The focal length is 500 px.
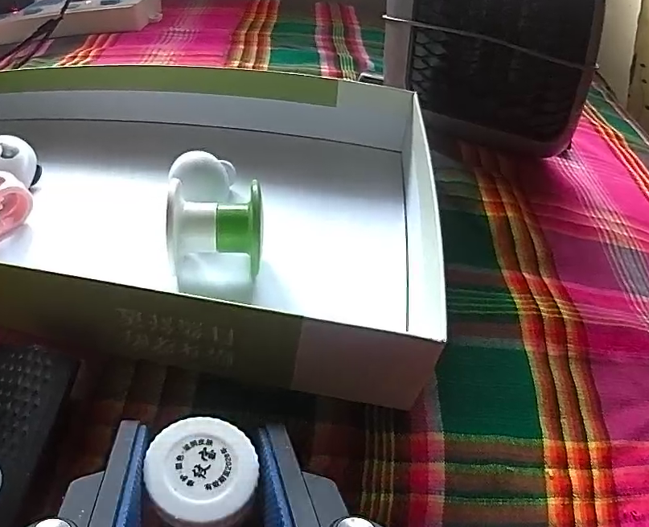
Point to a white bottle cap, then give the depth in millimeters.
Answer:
[202, 472], 101 millimeters

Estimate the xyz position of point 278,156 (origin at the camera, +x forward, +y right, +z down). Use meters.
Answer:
(0.232, -0.020, -0.051)

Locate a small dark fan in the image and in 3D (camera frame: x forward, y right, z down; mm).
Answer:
(496, 29), at (219, 92, -116)

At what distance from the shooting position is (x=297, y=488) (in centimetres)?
8.9

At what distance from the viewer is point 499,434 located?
0.14 metres

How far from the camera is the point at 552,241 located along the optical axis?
0.22 meters

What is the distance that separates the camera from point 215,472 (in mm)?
101

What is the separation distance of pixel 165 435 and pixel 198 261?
0.08m

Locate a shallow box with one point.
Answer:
(119,327)

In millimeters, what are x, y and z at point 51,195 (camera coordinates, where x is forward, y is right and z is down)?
(196, -120, -33)

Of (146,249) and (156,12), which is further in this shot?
(156,12)

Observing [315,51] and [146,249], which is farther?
[315,51]

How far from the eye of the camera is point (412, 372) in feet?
0.43

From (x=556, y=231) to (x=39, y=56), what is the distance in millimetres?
389

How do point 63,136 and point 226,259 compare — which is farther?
point 63,136

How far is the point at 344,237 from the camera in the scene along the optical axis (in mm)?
196

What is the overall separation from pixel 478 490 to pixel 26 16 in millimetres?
489

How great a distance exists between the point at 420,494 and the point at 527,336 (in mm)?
76

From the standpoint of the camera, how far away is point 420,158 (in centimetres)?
19.6

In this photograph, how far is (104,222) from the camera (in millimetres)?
187
